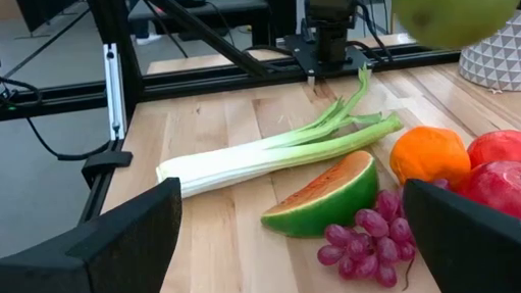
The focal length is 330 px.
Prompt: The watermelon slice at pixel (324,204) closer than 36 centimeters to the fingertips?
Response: Yes

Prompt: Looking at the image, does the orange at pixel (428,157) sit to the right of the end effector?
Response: Yes

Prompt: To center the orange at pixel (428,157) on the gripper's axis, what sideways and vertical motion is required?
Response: Right: 14.5 centimeters, down: 7.8 centimeters

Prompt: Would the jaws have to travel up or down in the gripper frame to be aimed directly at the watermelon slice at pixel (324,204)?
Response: Down

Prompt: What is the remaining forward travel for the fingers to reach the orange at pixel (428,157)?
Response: 19.4 centimeters

